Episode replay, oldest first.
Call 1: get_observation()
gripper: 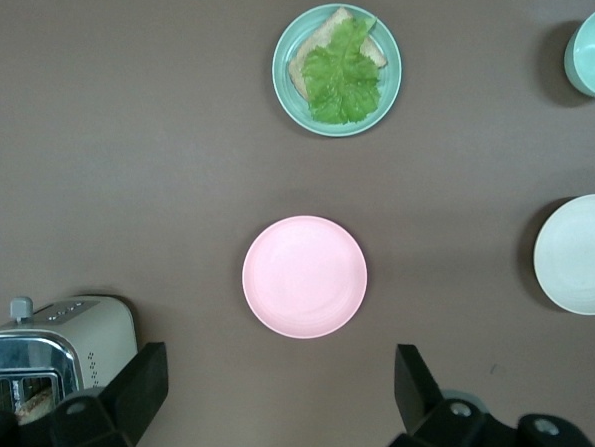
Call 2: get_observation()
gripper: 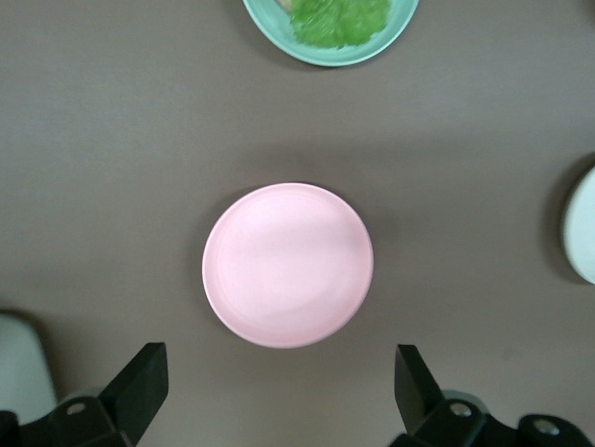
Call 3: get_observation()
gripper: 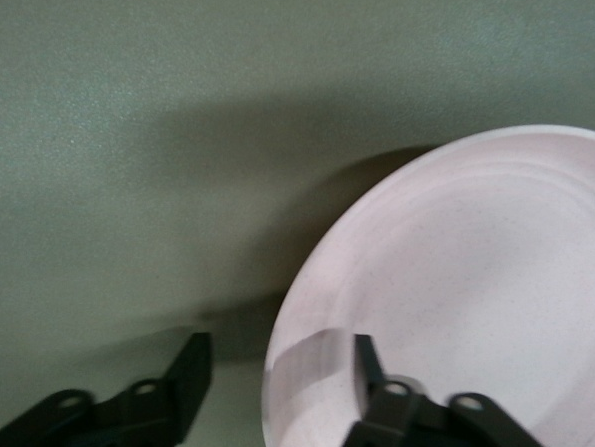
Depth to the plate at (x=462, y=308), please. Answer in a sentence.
The estimated depth of the plate at (x=462, y=308) from the camera is 0.172 m.
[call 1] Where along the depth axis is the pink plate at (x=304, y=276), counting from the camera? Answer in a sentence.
The pink plate at (x=304, y=276) lies at roughly 0.642 m from the camera.
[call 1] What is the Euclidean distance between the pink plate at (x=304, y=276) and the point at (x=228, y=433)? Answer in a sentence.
The pink plate at (x=304, y=276) and the point at (x=228, y=433) are 0.308 m apart.
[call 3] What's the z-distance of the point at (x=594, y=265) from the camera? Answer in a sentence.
Measured from the camera, the point at (x=594, y=265) is 0.175 m away.
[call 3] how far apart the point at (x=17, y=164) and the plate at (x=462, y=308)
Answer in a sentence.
The Euclidean distance from the point at (x=17, y=164) to the plate at (x=462, y=308) measures 0.188 m.
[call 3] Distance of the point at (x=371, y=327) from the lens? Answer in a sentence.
The camera depth at the point at (x=371, y=327) is 0.164 m.
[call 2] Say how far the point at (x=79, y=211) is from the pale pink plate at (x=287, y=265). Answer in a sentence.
The actual distance between the point at (x=79, y=211) and the pale pink plate at (x=287, y=265) is close to 0.240 m.
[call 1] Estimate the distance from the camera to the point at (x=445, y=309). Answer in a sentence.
The distance from the camera to the point at (x=445, y=309) comes out to 0.651 m.
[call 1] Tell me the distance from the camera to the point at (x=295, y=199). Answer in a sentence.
The point at (x=295, y=199) is at a depth of 0.638 m.
